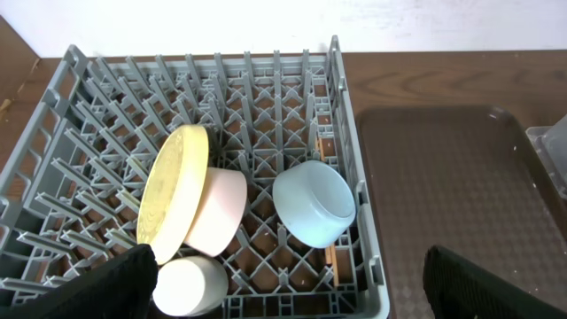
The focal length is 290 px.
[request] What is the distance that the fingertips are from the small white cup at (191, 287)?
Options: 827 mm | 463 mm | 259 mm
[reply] 259 mm
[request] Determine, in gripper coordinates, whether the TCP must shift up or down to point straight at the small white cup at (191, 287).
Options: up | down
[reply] down
